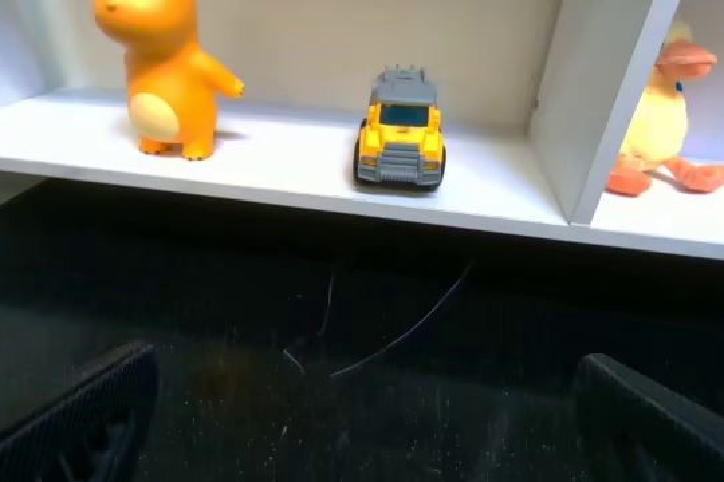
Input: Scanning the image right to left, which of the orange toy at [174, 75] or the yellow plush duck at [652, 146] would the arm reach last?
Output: The orange toy
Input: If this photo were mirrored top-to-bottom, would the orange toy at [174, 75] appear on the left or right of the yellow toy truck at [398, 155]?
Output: Left
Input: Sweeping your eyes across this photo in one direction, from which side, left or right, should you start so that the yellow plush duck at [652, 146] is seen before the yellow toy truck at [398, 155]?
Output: Right
